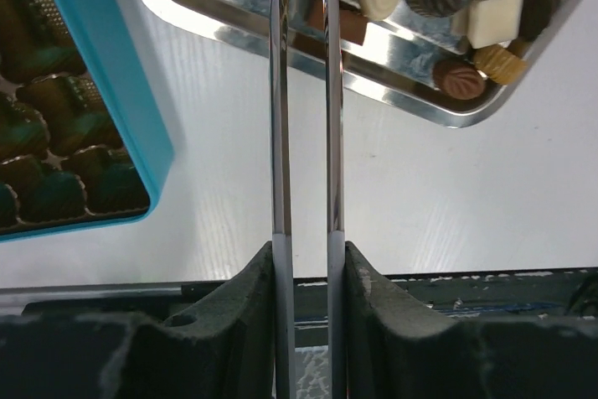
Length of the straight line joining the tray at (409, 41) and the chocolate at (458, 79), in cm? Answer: Approximately 4.1 cm
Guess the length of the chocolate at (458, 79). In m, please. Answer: Approximately 0.038 m
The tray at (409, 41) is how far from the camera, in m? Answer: Approximately 0.236 m
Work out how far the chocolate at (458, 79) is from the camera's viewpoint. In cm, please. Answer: Approximately 24.0 cm
